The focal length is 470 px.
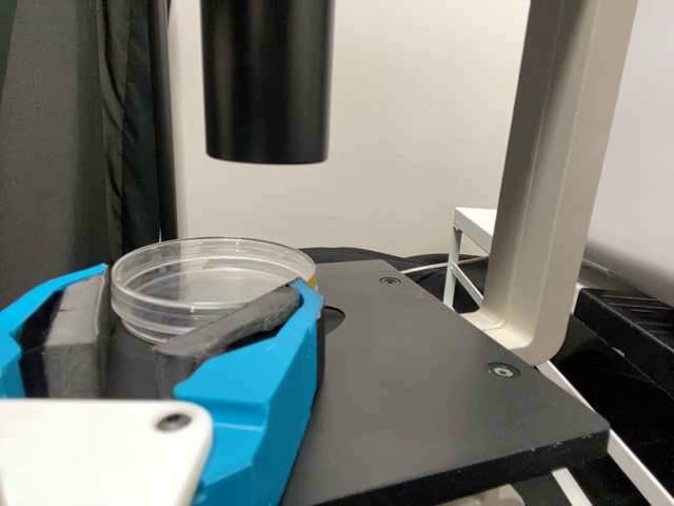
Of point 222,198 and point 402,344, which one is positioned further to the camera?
point 222,198

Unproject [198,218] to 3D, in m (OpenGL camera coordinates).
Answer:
(-0.240, 0.055, -0.836)

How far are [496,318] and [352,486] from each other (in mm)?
138

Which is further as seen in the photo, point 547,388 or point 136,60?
point 136,60

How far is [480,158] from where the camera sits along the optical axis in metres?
0.820

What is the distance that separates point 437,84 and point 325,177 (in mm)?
237

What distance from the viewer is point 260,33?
0.138 meters

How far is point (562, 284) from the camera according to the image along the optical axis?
212mm

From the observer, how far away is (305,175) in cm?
80.7

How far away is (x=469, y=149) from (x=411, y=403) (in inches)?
28.50

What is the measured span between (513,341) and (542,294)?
0.026 metres

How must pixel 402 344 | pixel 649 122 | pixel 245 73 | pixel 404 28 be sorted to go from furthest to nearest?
1. pixel 404 28
2. pixel 649 122
3. pixel 402 344
4. pixel 245 73

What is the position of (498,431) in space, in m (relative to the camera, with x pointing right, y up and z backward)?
(0.050, -0.055, -0.145)

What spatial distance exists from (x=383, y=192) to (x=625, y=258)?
54.9 centimetres

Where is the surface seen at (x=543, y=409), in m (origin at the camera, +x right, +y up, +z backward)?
(0.069, -0.052, -0.156)

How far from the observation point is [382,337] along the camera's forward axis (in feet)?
0.650

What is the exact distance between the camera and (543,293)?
0.696 ft

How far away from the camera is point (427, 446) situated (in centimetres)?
13.8

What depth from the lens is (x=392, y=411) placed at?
0.501ft

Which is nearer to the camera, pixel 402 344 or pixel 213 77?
pixel 213 77

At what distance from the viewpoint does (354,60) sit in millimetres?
765

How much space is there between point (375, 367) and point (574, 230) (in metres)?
0.106

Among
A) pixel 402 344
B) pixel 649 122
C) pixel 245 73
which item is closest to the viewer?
pixel 245 73
